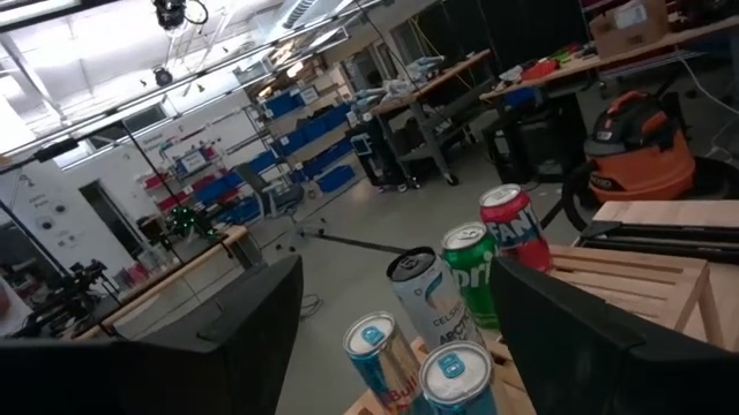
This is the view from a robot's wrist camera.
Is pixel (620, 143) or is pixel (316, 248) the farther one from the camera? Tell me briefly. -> Pixel (316, 248) is more distant.
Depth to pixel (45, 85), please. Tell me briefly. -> Close to 13.6 feet.
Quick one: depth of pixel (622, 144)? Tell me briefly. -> The camera is 6.3 feet from pixel (622, 144).
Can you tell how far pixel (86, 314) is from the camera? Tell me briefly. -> 8.1 feet.
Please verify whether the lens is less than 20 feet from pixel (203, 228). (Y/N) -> Y
